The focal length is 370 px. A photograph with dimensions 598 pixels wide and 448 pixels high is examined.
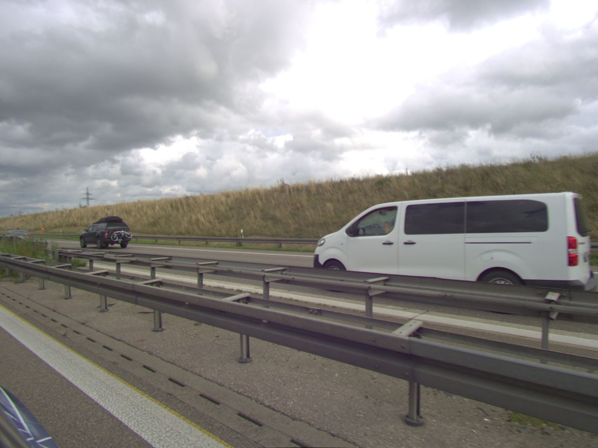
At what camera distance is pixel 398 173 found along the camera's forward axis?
32.5 metres

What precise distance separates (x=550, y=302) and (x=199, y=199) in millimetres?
51724

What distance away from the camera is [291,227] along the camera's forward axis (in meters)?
32.2

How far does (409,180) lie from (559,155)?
10.2 meters

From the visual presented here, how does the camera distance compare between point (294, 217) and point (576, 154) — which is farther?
point (294, 217)

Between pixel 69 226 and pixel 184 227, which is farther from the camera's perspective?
pixel 69 226

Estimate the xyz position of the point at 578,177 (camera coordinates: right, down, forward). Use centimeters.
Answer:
(1665, -272, 2179)

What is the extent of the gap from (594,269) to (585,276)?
0.14m

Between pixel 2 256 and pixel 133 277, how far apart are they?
4.55 metres

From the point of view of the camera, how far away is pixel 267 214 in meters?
36.7

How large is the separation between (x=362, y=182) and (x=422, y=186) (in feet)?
22.3

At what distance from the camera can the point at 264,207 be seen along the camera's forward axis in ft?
127

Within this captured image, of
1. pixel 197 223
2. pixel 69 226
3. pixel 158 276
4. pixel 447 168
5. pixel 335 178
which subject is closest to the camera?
pixel 158 276

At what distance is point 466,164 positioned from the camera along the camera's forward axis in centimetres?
2905

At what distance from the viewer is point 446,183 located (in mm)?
27366

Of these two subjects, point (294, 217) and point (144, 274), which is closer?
point (144, 274)

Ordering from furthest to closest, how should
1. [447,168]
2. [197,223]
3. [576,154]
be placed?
[197,223]
[447,168]
[576,154]

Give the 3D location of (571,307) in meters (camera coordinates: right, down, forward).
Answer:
(2.47, 0.73, 3.31)

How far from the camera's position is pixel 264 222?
1398 inches

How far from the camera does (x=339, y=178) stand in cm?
3631

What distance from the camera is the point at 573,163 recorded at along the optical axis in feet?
75.4

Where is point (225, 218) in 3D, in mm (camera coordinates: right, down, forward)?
(-7886, -624, 40354)

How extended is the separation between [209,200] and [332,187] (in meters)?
19.5
